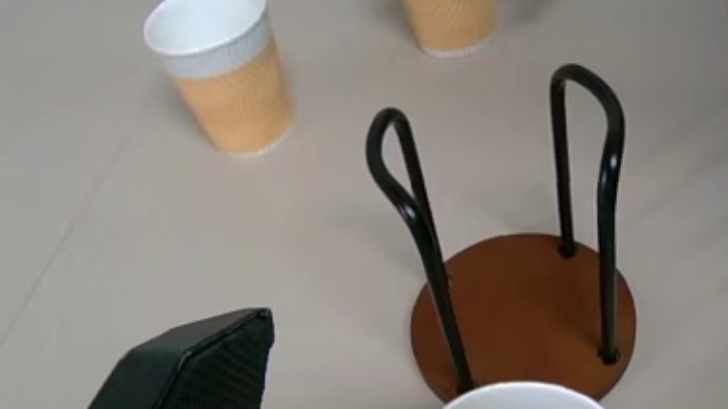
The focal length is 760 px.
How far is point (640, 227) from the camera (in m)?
0.39
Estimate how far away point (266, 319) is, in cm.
10.4
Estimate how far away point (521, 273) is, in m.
0.37
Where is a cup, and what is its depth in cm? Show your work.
Position in the image: (225, 10)
Opposite edges: (176, 80), (279, 56)
Span in pixels = √((279 - 176)² + (80 - 56)²) = 106 px
True span ≈ 5.9 cm
Distance from the camera = focal length · true span / span in pixels = 760 · 5.9 / 106 = 42.3 cm
